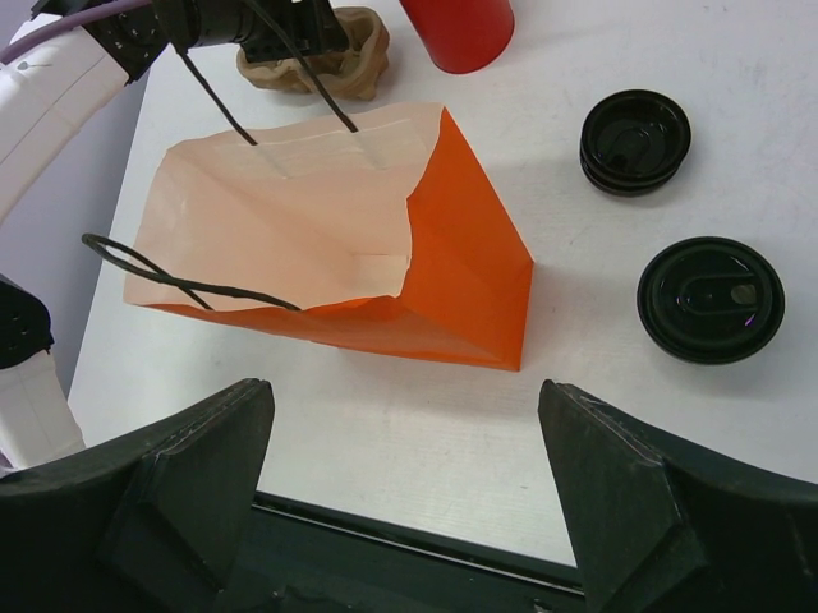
Would a rule saying the gripper must be to the right of the lid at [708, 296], in the camera's view, be satisfied?
no

If the camera pans steadily, which direction, right or left, makes the lid drop out of view soonest?
left

